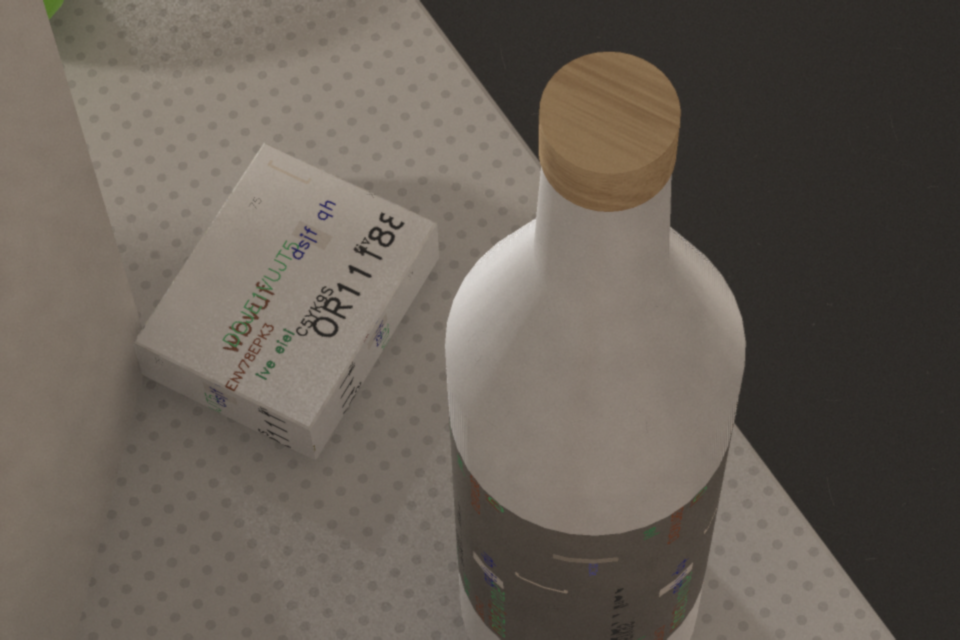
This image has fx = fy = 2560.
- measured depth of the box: 83.3 cm.
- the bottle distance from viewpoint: 61.0 cm.
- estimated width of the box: 7.0 cm.
